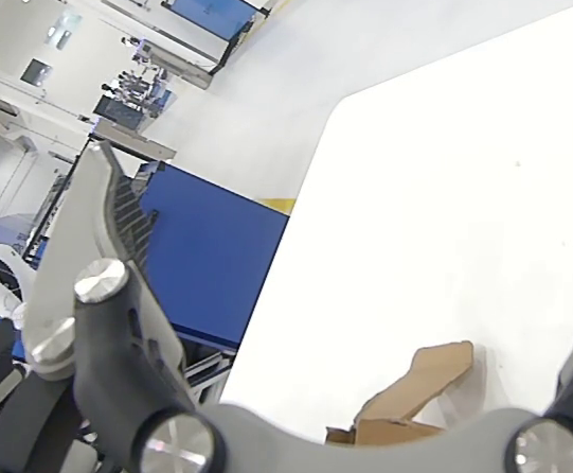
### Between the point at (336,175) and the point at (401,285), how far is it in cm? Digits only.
30.0

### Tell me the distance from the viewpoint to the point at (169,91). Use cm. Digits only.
599.8

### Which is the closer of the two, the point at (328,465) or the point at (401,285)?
point at (328,465)

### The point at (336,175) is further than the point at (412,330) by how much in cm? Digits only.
29.7

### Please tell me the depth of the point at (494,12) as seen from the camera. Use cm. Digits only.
178.2

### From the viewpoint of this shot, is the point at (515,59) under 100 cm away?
Yes.

